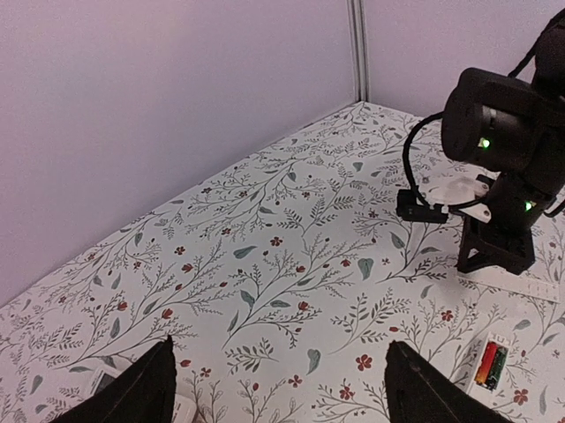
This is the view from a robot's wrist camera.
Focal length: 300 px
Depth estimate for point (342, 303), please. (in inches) 12.4 inches
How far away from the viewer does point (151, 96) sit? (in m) 0.444 meters
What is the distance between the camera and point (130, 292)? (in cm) 36.9 centimeters
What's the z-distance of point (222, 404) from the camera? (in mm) 243 millimeters
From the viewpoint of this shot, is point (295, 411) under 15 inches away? yes
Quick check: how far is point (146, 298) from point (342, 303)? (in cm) 24.8 centimeters
